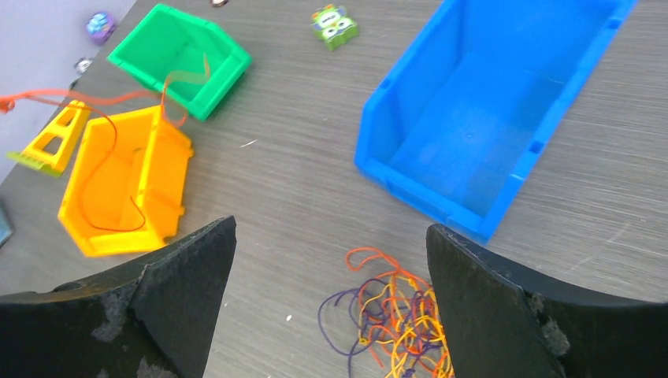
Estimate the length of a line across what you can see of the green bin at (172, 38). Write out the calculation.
True size ≈ 12.3 cm
Edges: (157, 90), (207, 20)
Apparent size = √((207 − 157)² + (90 − 20)²) = 86 px
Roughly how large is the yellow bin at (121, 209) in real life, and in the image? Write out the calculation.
True size ≈ 19.9 cm
Edges: (107, 255), (155, 106)
Apparent size = √((155 − 107)² + (255 − 106)²) = 157 px
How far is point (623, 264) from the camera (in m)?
0.31
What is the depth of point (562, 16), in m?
0.33
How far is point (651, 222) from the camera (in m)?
0.32
